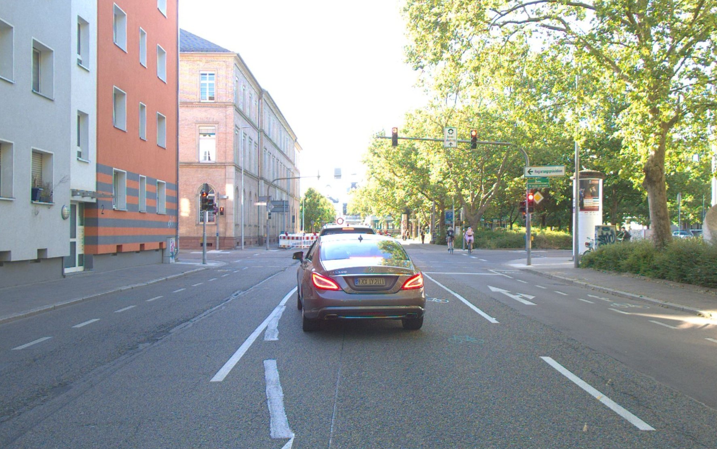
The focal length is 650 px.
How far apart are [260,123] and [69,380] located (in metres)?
54.5

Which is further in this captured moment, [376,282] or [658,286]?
[658,286]

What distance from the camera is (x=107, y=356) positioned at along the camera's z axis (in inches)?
327

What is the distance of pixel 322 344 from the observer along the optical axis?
29.0 ft

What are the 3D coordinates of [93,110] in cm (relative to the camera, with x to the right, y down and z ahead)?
(-852, -349, 2121)

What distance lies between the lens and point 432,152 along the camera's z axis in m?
61.1

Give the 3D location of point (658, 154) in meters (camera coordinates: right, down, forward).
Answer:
(9.39, -2.09, 20.38)

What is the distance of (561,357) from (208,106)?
43187 millimetres

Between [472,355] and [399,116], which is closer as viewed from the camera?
[472,355]

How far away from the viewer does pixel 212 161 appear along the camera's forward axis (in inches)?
1893

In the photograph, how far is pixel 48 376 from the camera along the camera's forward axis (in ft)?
23.8

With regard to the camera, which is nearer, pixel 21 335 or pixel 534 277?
pixel 21 335

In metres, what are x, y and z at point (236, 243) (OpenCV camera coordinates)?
(-8.96, 1.32, 48.33)

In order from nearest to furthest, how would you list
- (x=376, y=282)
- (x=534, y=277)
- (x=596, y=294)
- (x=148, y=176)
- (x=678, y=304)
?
(x=376, y=282) → (x=678, y=304) → (x=596, y=294) → (x=534, y=277) → (x=148, y=176)

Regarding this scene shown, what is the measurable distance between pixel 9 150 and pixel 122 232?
7.67 m

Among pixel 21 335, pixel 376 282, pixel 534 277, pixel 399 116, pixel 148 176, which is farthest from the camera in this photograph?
pixel 399 116

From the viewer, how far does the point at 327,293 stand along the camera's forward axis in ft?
29.9

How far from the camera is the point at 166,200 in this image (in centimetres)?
2912

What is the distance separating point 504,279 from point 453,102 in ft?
111

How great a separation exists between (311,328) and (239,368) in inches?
90.5

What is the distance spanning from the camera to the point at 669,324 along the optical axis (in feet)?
36.6

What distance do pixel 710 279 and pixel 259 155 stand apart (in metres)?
47.5

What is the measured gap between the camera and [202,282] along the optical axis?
66.2ft
